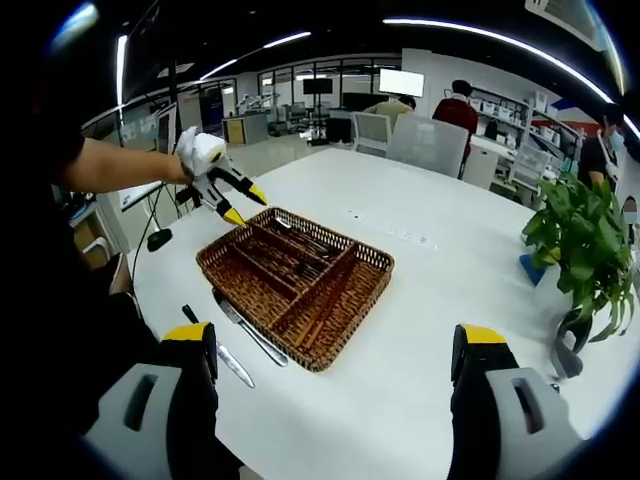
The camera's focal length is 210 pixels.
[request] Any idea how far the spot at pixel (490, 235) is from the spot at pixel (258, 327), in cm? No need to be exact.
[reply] Looks like 67 centimeters.
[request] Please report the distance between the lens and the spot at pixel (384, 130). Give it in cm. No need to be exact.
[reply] Roughly 184 centimeters from the viewpoint.
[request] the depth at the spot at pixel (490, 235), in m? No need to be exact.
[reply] 0.53 meters, roughly.
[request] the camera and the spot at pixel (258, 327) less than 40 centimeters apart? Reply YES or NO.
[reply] YES
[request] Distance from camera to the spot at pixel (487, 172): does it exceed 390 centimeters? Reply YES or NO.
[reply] NO
